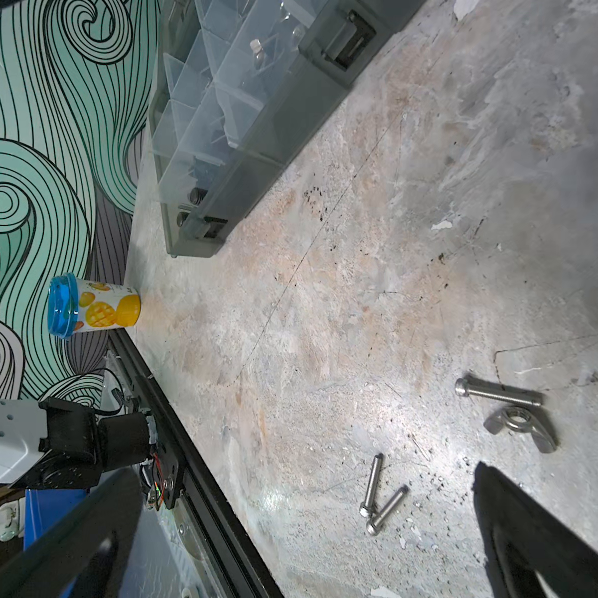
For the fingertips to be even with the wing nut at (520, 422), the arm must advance 2.0 inches.
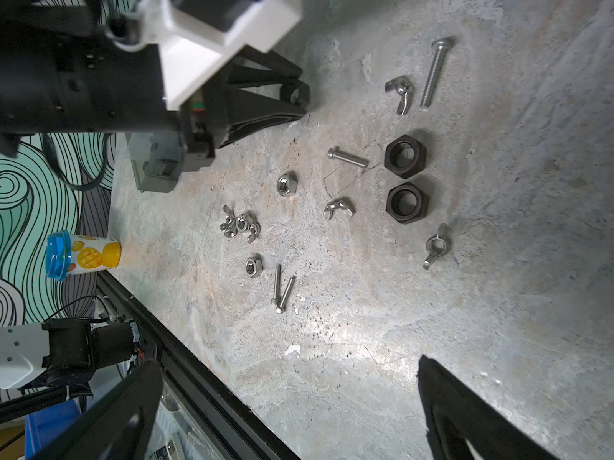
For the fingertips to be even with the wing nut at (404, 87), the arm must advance 5.6 inches.
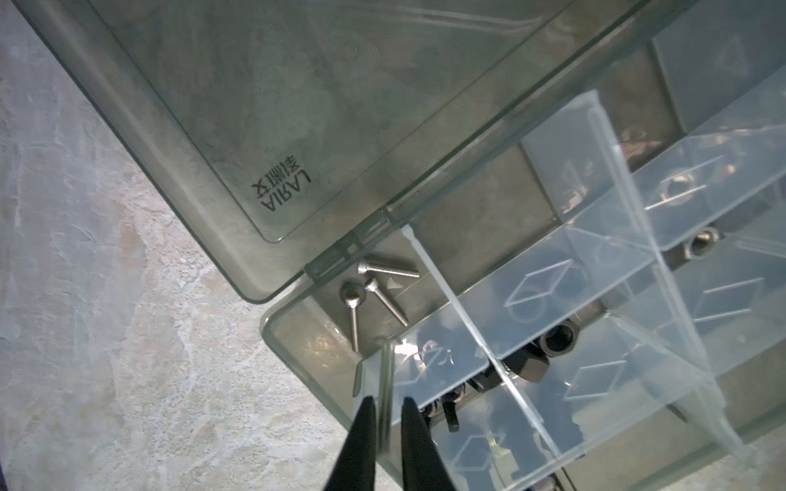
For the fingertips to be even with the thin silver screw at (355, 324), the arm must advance 2.5 inches.
